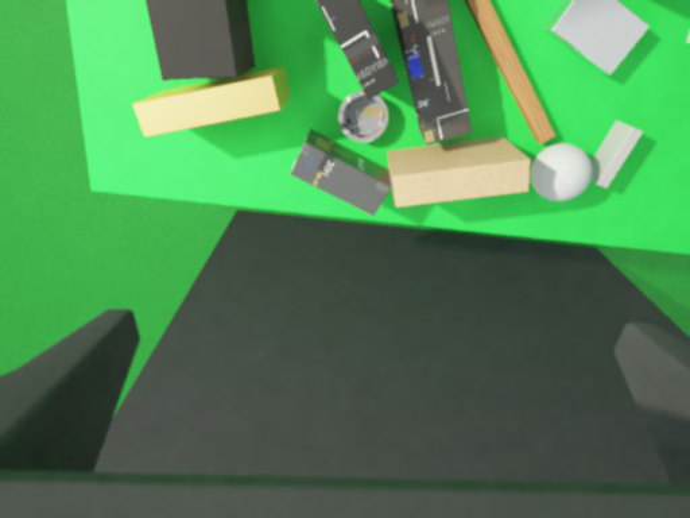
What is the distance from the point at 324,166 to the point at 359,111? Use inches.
3.1 in
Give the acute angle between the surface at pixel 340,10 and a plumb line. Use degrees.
90°
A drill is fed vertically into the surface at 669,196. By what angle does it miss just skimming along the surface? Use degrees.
90°
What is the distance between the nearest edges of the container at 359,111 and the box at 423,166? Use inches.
0.9 in
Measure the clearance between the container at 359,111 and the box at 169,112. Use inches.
2.0 in
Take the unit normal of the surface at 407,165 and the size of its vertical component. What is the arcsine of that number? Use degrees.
0°
